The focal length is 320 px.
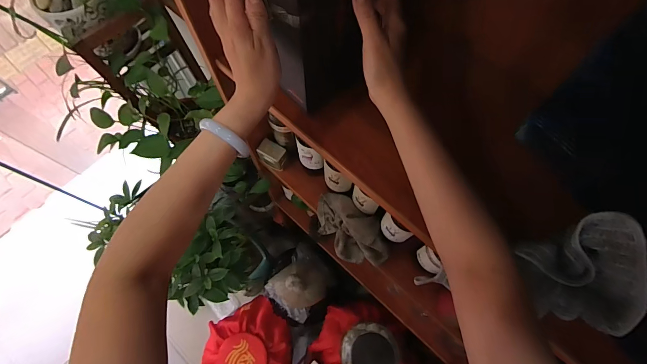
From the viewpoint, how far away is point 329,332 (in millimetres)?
1331

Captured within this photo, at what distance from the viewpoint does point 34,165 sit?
1857mm

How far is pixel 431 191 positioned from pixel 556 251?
0.541ft

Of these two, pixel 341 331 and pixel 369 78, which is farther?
pixel 341 331

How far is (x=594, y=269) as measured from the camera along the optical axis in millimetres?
339

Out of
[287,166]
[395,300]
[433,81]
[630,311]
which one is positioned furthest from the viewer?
[395,300]

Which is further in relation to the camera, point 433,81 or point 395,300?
point 395,300

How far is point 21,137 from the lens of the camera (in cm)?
187.3

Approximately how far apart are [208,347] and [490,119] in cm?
131.0

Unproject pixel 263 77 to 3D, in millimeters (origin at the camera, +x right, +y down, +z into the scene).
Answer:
(-61, -107, 330)

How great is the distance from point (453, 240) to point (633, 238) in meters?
0.165

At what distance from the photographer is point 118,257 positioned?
0.291 metres

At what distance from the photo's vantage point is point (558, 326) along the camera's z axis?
0.377m

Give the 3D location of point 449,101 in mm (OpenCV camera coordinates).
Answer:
(205, -131, 521)

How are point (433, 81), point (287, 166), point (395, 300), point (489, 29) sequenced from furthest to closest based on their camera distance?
point (395, 300)
point (287, 166)
point (433, 81)
point (489, 29)

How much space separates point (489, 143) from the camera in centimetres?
48.7

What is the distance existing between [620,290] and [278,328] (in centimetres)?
120.2

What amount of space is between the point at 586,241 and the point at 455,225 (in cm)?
15.0

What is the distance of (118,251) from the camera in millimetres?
293

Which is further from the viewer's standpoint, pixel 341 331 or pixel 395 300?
pixel 341 331

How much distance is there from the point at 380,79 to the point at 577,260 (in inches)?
11.37

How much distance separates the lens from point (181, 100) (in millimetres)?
785

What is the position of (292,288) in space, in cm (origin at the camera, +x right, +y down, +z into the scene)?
(-11.8, 40.7, 123.0)
